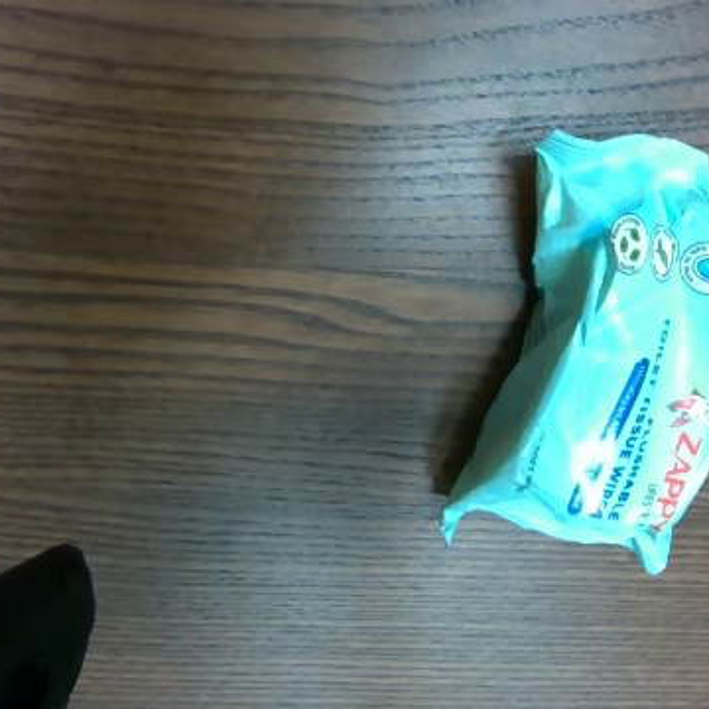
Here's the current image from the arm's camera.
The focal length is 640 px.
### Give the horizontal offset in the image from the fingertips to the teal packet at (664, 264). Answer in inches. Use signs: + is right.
2.5

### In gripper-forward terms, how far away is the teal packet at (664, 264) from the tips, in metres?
0.083

